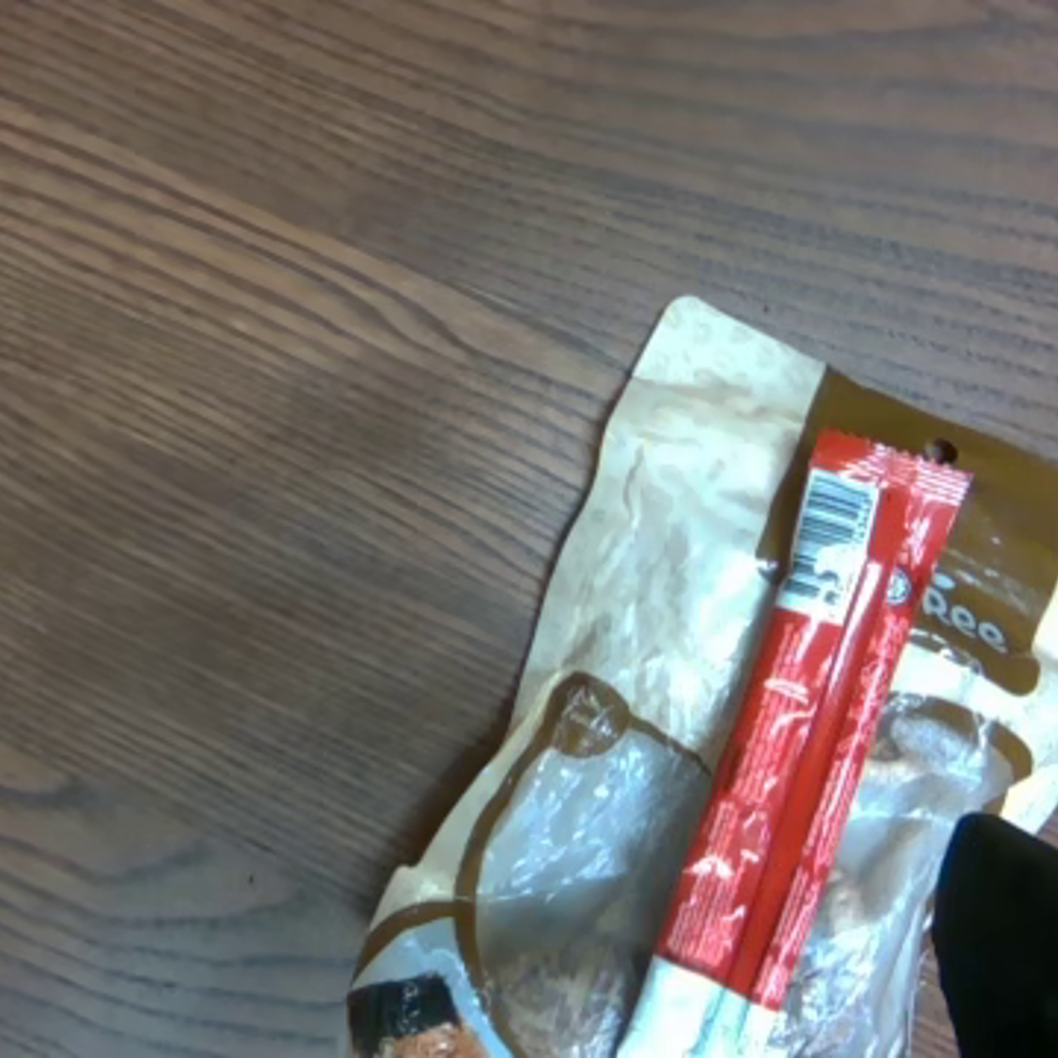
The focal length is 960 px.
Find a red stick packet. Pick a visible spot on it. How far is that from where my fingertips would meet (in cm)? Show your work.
Where the fingertips would meet: pixel (411, 870), depth ≈ 9.5 cm
Red stick packet: pixel (883, 498), depth ≈ 21.4 cm
Forward = object depth − fingertip depth = 21.4 − 9.5 = 11.9 cm
Right of the fingertips ≈ 10.5 cm
Down from the fingertips ≈ -4.1 cm
Distance = √(forward² + right² + down²) = √(11.9² + 10.5² + (-4.1)²) = 16.4 cm
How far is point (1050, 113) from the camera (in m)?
0.249
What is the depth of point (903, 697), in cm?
22.0
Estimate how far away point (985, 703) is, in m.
0.217
